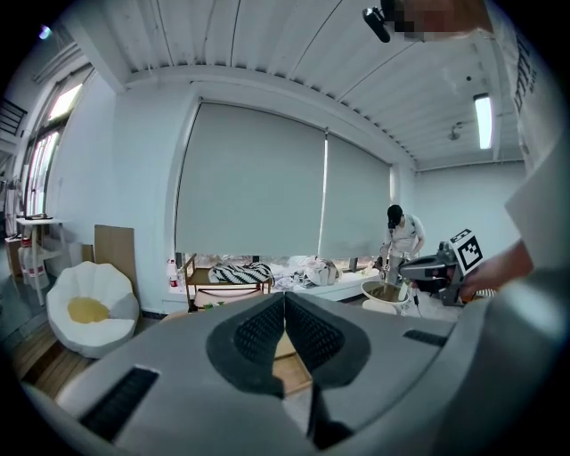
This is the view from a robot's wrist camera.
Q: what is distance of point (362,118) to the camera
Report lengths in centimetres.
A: 156.0 cm
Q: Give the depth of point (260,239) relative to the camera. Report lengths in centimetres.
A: 151.5 cm
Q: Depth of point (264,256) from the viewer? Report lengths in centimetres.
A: 155.1 cm
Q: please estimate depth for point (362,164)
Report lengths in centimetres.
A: 197.0 cm
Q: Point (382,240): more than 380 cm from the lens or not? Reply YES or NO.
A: NO
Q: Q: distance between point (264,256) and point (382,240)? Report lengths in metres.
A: 2.308 m
